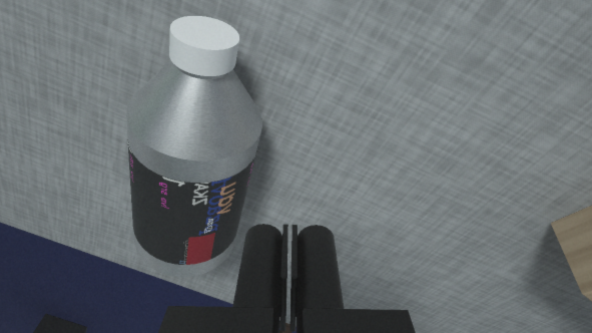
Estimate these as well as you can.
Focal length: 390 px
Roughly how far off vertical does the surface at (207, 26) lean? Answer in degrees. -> approximately 0°
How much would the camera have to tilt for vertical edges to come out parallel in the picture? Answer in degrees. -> approximately 47°
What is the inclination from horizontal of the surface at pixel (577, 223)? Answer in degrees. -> approximately 90°
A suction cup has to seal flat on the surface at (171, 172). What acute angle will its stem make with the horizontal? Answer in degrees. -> approximately 89°
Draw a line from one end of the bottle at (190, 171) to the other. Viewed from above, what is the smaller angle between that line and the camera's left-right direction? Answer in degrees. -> approximately 76°
